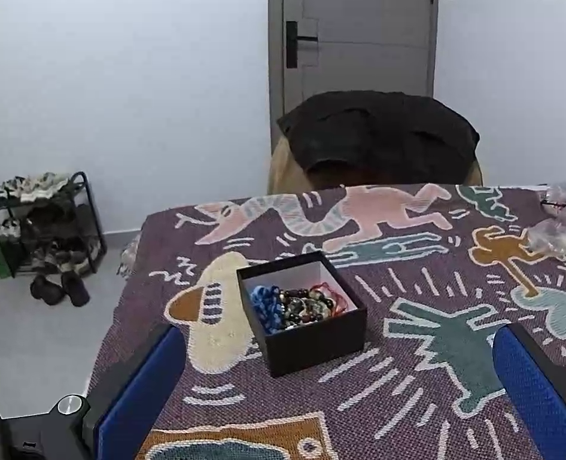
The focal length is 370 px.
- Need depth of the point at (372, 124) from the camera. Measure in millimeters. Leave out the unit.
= 829
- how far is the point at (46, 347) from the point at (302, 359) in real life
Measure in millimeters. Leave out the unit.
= 1507
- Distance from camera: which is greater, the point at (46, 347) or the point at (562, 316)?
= point at (46, 347)
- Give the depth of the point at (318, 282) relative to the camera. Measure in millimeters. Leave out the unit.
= 450
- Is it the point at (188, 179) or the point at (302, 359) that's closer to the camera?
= point at (302, 359)
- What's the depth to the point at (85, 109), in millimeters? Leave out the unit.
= 1622
